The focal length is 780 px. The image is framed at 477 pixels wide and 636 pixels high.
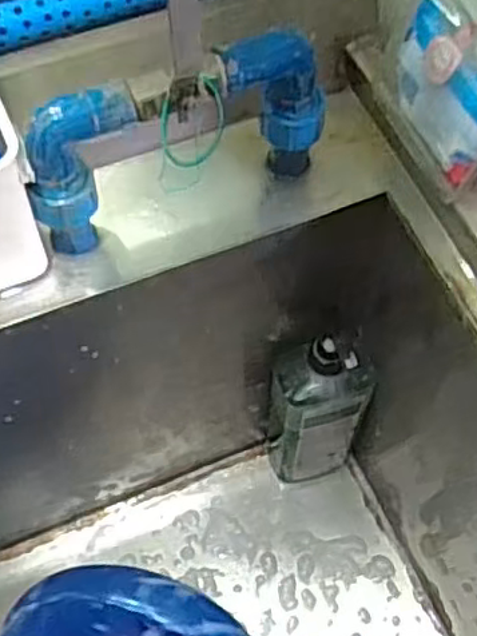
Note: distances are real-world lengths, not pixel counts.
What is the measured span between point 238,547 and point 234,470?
0.09 meters

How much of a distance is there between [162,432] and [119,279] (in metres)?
0.37

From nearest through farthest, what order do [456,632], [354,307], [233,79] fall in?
[233,79] → [354,307] → [456,632]

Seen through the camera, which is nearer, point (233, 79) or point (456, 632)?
point (233, 79)

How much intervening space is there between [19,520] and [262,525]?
27.5 centimetres

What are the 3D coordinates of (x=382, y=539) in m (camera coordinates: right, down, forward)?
(0.160, 0.245, 0.835)

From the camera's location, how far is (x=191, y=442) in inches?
35.00

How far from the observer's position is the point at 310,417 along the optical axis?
0.72m

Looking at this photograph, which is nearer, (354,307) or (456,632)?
(354,307)

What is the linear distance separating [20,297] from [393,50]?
12.21 inches

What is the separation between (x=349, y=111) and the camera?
639 millimetres

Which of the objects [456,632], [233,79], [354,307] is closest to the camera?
[233,79]

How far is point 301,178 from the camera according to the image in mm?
605

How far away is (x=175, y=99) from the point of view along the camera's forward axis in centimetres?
49.3

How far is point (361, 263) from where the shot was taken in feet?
2.20

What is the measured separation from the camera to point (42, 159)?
1.596 ft

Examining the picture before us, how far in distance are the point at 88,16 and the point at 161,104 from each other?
11.2 cm

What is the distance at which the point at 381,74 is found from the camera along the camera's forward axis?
59.7cm

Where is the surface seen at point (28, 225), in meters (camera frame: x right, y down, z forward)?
(-0.130, -0.054, 0.513)

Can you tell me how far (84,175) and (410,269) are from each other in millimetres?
266

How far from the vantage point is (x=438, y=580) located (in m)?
0.81

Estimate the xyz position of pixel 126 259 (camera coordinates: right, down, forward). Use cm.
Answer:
(-7.8, -3.7, 56.7)
